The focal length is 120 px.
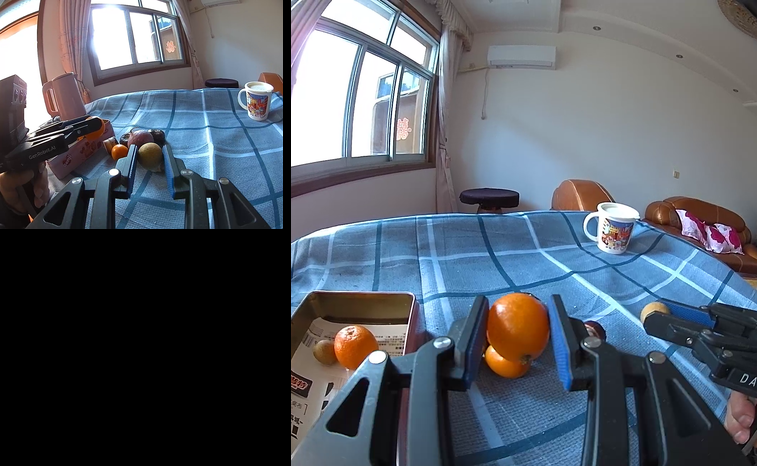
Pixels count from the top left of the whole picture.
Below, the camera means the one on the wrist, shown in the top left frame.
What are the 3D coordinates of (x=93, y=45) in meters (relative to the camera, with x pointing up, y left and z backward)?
(0.740, 0.530, -1.110)

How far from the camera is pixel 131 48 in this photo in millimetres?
1467

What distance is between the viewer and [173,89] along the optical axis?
1963mm

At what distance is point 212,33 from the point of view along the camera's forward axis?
172.5 centimetres

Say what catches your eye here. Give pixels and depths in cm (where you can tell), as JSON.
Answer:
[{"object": "white cartoon mug", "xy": [258, 101]}, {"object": "reddish fruit", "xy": [140, 139], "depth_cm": 21.9}, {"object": "yellow-brown round fruit", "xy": [150, 156], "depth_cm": 10.9}, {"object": "pink kettle", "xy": [67, 96], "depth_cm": 47.7}]

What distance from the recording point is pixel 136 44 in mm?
1530

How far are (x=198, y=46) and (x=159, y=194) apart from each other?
2.729m

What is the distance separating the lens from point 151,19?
1564mm

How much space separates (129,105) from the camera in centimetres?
48.7

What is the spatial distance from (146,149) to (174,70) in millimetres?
2019

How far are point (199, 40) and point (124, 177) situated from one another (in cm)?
275.6

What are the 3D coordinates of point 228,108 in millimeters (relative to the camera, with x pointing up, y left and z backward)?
(22, -281, -330)

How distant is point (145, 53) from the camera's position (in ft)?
5.443

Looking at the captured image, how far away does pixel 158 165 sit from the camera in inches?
4.36

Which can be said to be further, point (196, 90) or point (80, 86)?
point (80, 86)

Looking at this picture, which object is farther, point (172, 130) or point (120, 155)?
point (172, 130)

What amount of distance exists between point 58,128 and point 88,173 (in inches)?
4.07

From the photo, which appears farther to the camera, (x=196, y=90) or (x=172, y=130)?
(x=196, y=90)
